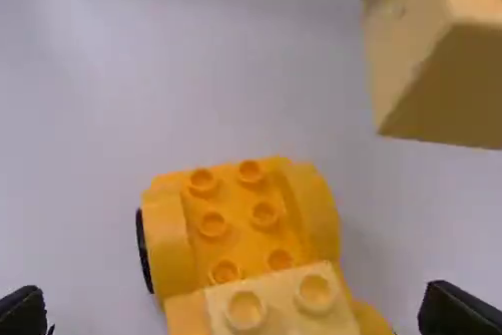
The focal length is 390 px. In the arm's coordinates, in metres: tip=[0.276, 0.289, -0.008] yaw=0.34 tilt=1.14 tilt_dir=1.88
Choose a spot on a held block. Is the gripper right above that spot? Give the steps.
Held block: pixel (471, 76)
Spot straight below the gripper: (235, 306)
Gap right in the image ≈ 0.022 m
Gap up in the image ≈ 0.001 m
Image right, in the arm's axes = (cos(yaw), sin(yaw)) = (cos(0.34), sin(0.34)) = (0.943, 0.333)
Image up, in the arm's axes = (-sin(yaw), cos(yaw)) = (-0.333, 0.943)
Move = gap right * image right + gap up * image up = 0.022 * (0.943, 0.333) + 0.001 * (-0.333, 0.943) = (0.020, 0.008) m
Target = tip + move = (0.276, 0.289) + (0.020, 0.008) = (0.296, 0.297) m
Distance to move = sqrt(0.020^2 + 0.008^2) = 0.022 m
Lined up (within 0.02 m)? 0.022 >= 0.02, so no
